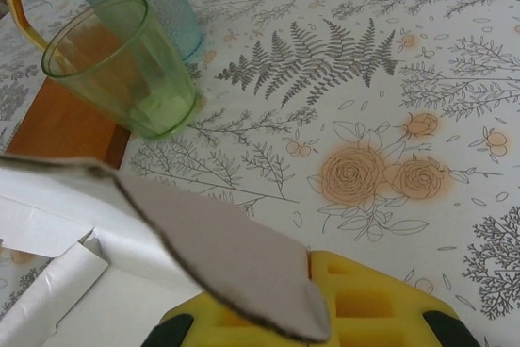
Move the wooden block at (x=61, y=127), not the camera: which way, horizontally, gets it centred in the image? right
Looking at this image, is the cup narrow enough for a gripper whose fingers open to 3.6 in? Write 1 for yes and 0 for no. 1
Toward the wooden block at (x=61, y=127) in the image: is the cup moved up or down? down
